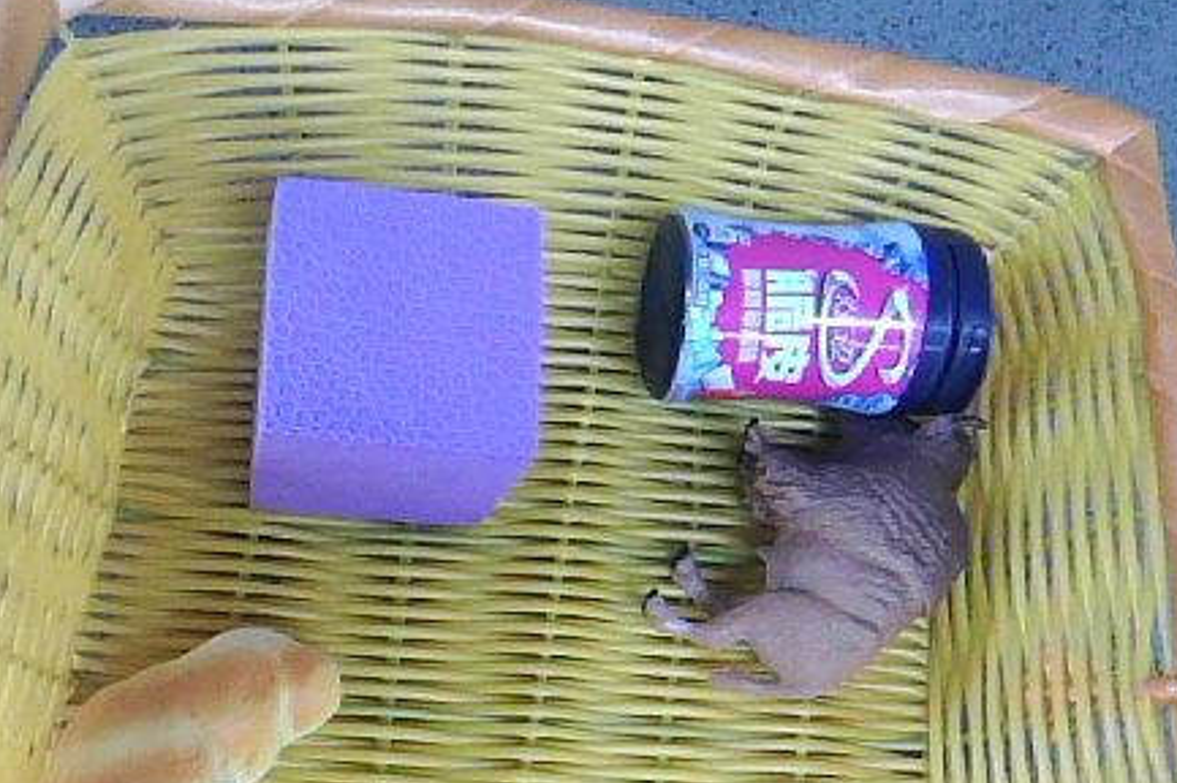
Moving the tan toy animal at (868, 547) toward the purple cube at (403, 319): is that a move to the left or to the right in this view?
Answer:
left
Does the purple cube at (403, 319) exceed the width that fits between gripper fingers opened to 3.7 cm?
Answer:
Yes
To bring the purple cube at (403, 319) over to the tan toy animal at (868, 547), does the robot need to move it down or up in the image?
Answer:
down
